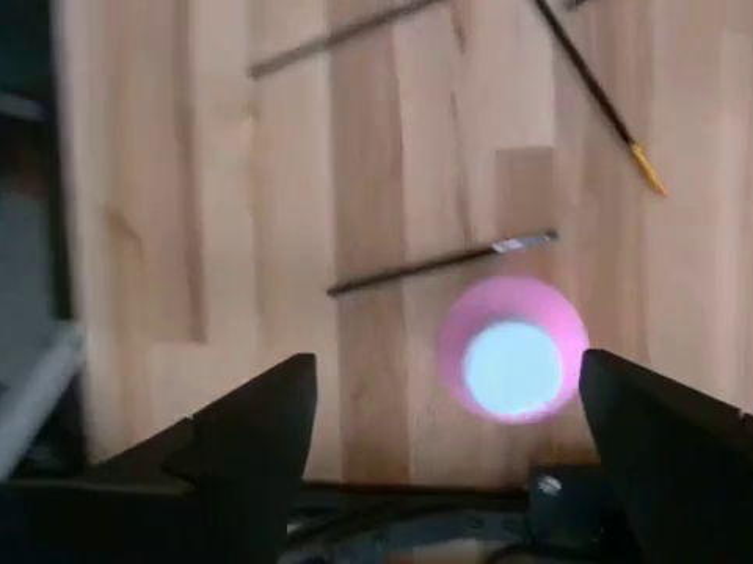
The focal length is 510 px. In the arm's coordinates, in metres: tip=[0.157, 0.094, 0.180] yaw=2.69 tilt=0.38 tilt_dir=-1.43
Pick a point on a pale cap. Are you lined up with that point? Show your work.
Pale cap: at (513, 364)
Where the gripper would land: (475, 343)
Error right in the picture ≈ 0.010 m
Error up in the picture ≈ -0.005 m
Picture right, in the arm's axes = (cos(yaw), sin(yaw)) = (cos(2.69), sin(2.69)) = (-0.900, 0.436)
Picture up, in the arm's axes = (-sin(yaw), cos(yaw)) = (-0.436, -0.900)
Move = error right × picture right + error up × picture up = 0.010 × (-0.900, 0.436) + (-0.005) × (-0.436, -0.900) = (-0.007, 0.009) m
Goal = tip + move = (0.157, 0.094) + (-0.007, 0.009) = (0.150, 0.103) m
Distance to move = √((-0.007)² + 0.009²) = 0.011 m
Lined up (within 0.02 m)? 0.011 < 0.02, so yes
